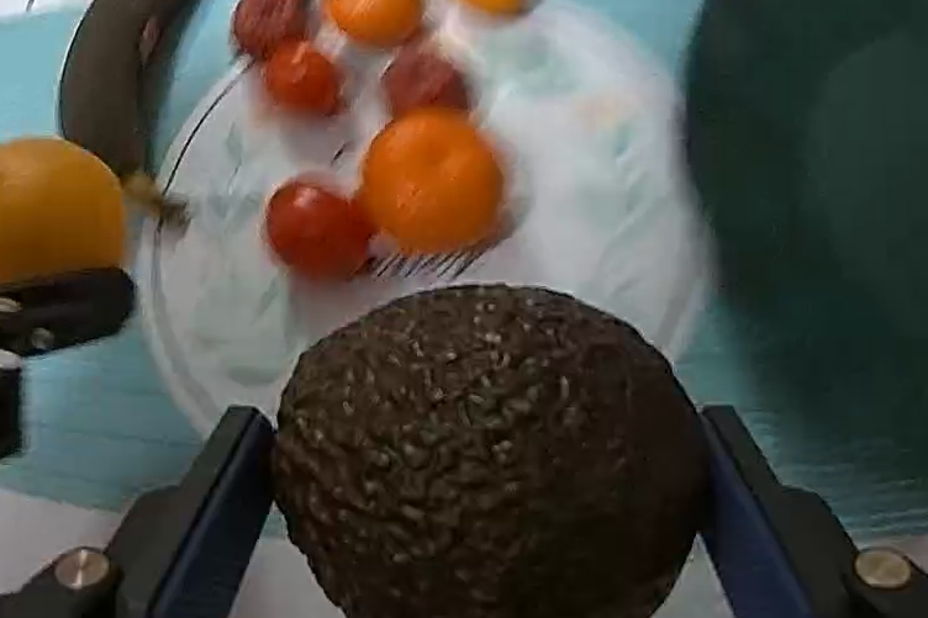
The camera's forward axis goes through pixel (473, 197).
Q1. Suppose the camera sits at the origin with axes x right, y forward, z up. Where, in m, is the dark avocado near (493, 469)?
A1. (0.002, 0.088, -0.030)

